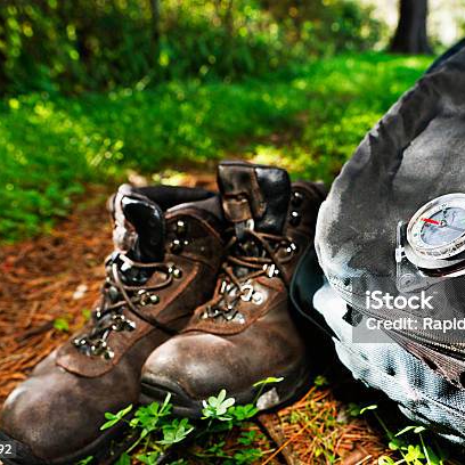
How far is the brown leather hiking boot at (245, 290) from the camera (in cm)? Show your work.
Edges: (280, 167), (187, 415)
Actual size ≈ 21.4 cm
Size in pixels = √((280 − 187)² + (415 − 167)²) = 265 px
Focal length ≈ 530 px
Depth = focal length × actual size / size in pixels = 530 × 21.4 / 265 = 42.8 cm
